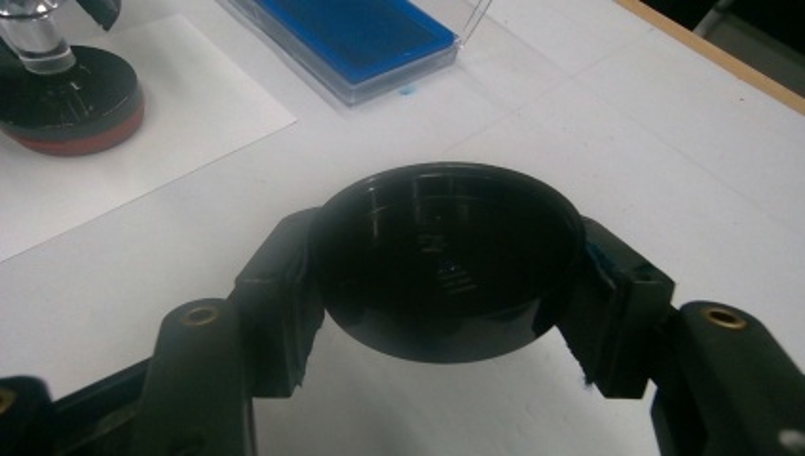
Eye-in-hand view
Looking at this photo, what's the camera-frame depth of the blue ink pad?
Around 0.220 m
